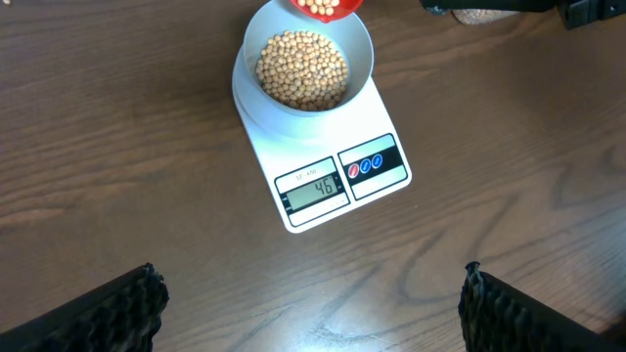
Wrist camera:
(1) how far ahead of the gripper tips is the scale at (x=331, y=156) along its axis
(Unit: millimeters) No need to be exact. Write numbers in words.
Solution: Two hundred forty-four millimetres
(2) For this frame, decide whether the end effector is aligned with the scale to within 30 millimetres. (yes/no)
Solution: No
(3) Looking at this wrist-camera photo, should the end effector go up or down to be pointed right at the bowl at (x=277, y=19)?
Solution: Up
(4) How far in front of the tool tip does the bowl at (x=277, y=19) sit along the gripper's pointing direction, ignoring sideways offset? (Unit: millimeters) No need to be exact. Write numbers in words.
Solution: Two hundred seventy-three millimetres
(5) Are my finger tips less than 300 millimetres off from the display? (yes/no)
Solution: Yes
